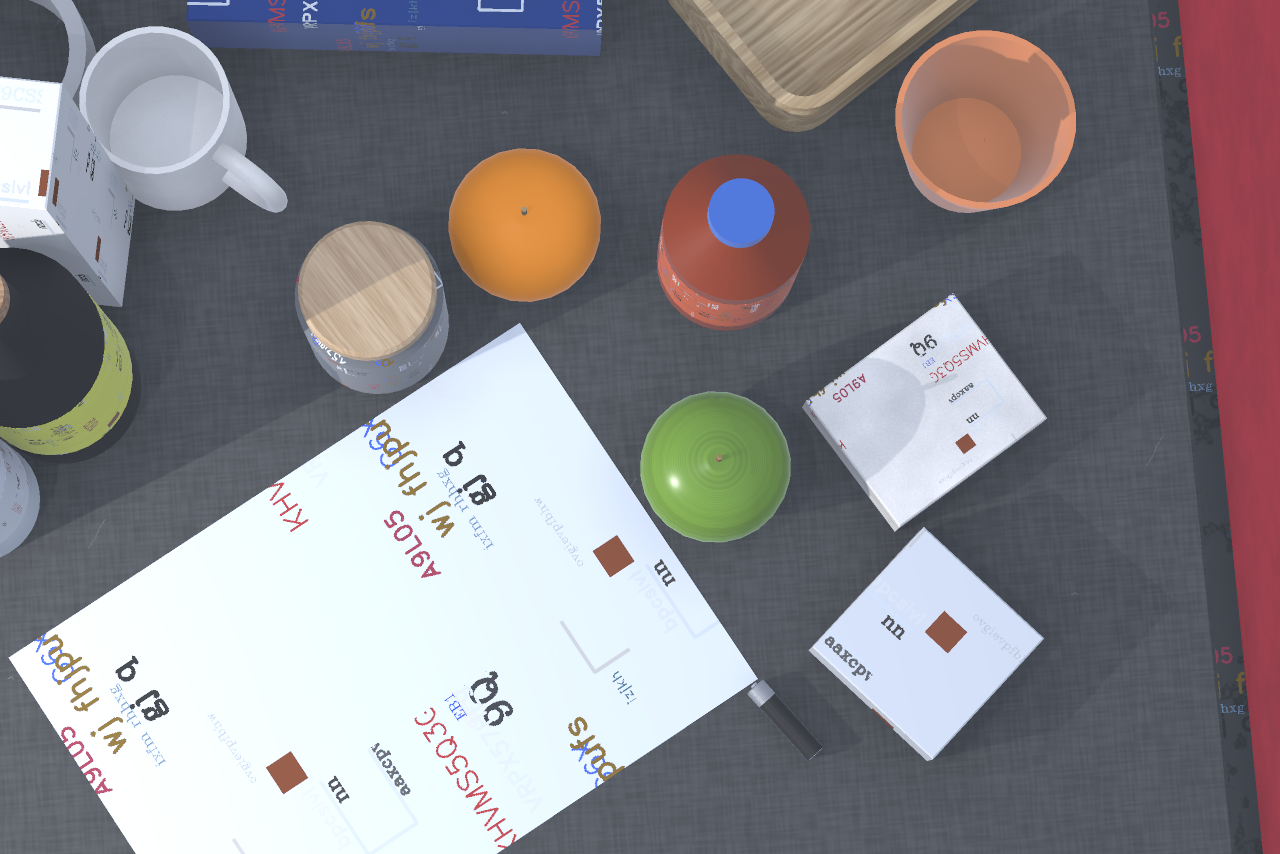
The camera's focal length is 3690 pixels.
1. From the camera, how far is the box at column 923, row 412? Tell me briefly.
Roughly 179 cm.
2. distance camera the battery at column 785, row 720
Tell me briefly.
178 cm from the camera.
3. Tell me how far into the scene the jar at column 372, row 307 sits, measured from the camera. Tell me briefly.
Close to 169 cm.
4. How far is point column 188, row 303 from where the picture was taken? Tell me briefly.
I'd estimate 181 cm.
5. Along the viewing direction, how far away is the mug at column 169, row 120? Tell me briefly.
Around 182 cm.
